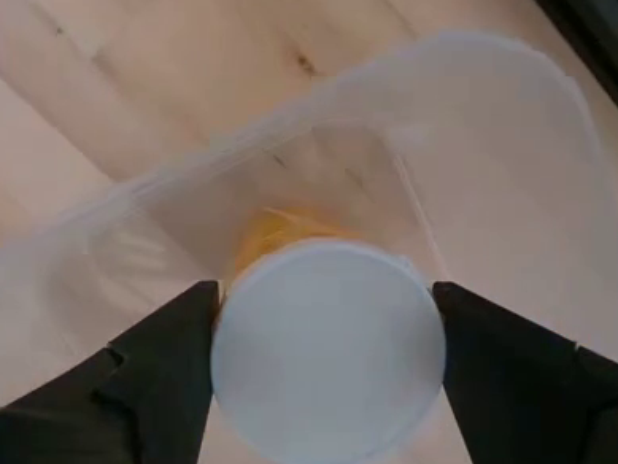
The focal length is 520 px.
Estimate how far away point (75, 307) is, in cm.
16.3
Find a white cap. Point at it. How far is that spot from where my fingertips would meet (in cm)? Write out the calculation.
Where the fingertips would meet: at (331, 300), depth ≈ 10.9 cm
White cap: at (324, 353), depth ≈ 9.3 cm
Ahead = object depth - fingertip depth = 9.3 - 10.9 = -1.6 cm
Right of the fingertips ≈ -0.3 cm
Down from the fingertips ≈ 0.7 cm
Total distance = √(ahead² + right² + down²) = √((-1.6)² + (-0.3)² + 0.7²) = 1.8 cm
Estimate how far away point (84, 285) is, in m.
0.162
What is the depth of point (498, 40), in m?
0.161
